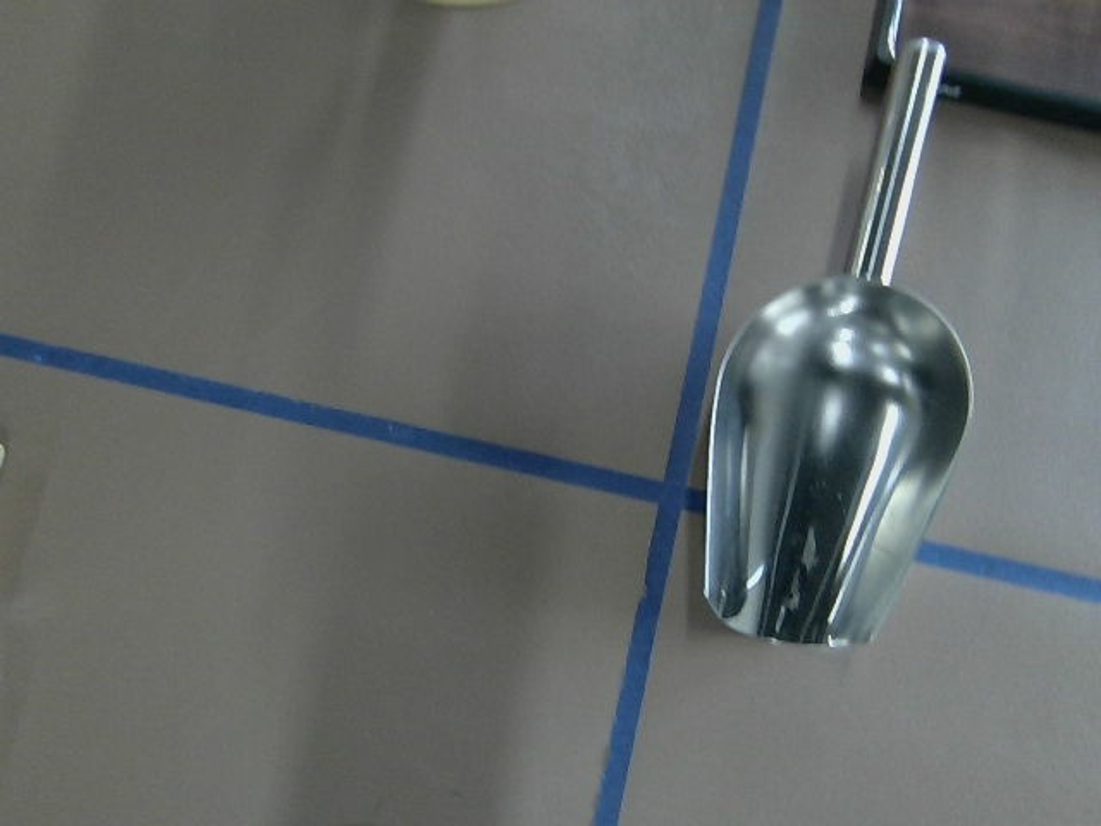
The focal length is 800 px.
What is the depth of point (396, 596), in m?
0.339
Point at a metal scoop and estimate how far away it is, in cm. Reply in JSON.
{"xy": [838, 455], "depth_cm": 31.7}
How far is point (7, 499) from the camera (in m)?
0.346
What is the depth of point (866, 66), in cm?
36.4
